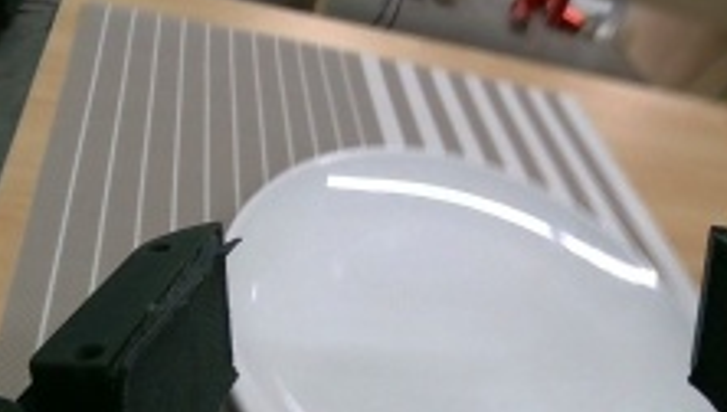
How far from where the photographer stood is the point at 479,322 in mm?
285

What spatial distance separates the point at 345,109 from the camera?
37.4 cm

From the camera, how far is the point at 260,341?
0.235m

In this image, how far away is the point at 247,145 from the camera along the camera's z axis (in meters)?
0.328

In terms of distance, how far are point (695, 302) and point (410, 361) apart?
0.165 meters

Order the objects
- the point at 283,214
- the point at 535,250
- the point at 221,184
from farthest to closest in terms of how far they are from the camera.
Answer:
the point at 535,250 → the point at 221,184 → the point at 283,214

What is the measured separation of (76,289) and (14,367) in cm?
3.5

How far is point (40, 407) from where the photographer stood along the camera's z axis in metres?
0.067

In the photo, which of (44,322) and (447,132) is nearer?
(44,322)

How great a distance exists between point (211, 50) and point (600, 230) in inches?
8.57

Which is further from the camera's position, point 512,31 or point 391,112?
point 512,31

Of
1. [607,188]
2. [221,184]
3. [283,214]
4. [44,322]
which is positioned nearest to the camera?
[44,322]

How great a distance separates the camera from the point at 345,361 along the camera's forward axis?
250 mm

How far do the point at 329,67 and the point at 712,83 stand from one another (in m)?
1.183

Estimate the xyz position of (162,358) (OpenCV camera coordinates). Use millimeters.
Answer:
(-21, 16, 76)

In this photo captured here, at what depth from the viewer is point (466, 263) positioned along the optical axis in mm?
309

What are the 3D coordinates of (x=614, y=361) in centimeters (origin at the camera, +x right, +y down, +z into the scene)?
(10.5, 6.5, 29.0)

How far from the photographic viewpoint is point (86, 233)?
0.261 metres

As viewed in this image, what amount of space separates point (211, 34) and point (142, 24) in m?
0.035

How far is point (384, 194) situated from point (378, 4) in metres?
1.142

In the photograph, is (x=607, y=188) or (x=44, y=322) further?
(x=607, y=188)

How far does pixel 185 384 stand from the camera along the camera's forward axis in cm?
8.3

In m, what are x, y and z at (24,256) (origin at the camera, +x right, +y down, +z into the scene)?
(-0.114, 0.017, 0.246)
